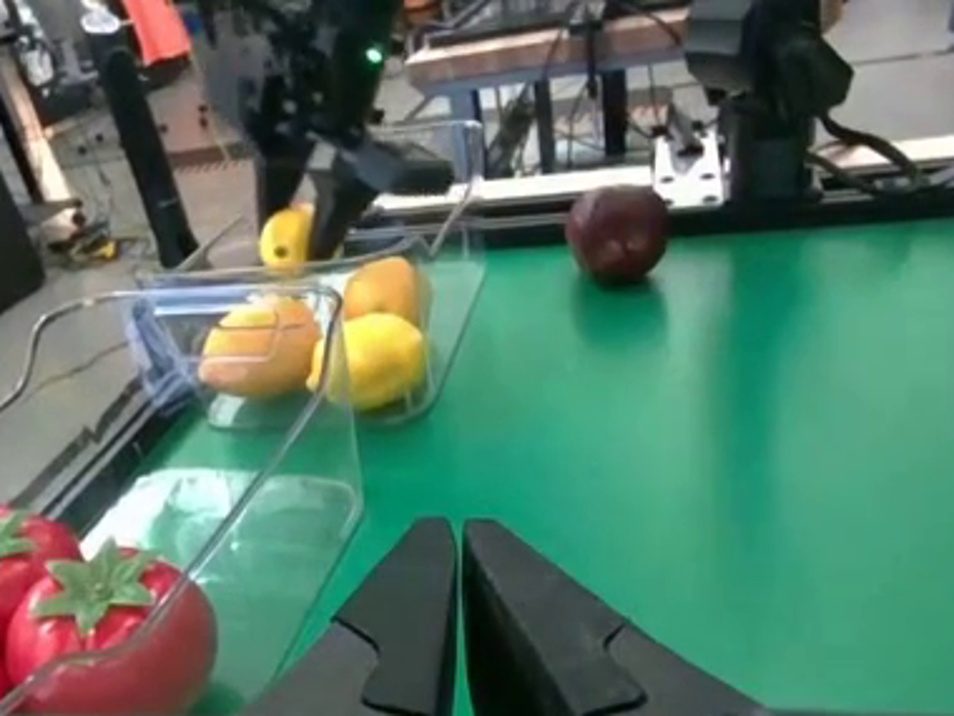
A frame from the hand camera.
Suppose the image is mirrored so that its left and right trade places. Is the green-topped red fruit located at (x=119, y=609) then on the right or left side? right
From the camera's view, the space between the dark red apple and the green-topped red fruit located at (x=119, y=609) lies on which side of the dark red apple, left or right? left
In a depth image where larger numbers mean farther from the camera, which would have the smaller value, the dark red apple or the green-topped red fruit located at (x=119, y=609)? the green-topped red fruit
